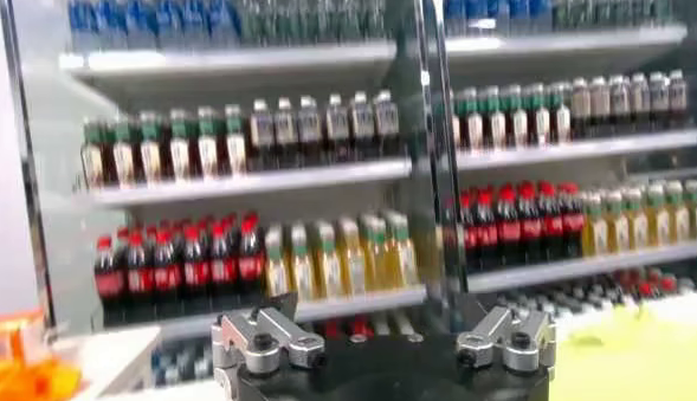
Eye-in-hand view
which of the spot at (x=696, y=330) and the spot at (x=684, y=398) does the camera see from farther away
The spot at (x=696, y=330)
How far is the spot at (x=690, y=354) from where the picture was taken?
38.4 cm
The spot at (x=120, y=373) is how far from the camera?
42.3 cm
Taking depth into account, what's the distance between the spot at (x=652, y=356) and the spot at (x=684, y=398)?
5.9 cm
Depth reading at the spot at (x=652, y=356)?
38.3 cm
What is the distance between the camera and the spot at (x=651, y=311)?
46.4 cm
